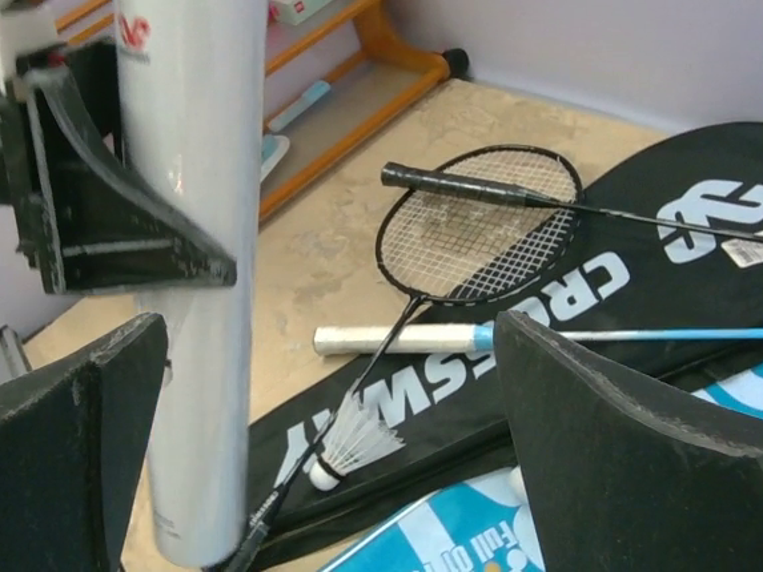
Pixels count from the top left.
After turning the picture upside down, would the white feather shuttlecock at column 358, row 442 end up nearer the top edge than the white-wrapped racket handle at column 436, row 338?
yes
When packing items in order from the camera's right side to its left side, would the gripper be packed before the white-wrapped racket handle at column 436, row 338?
no
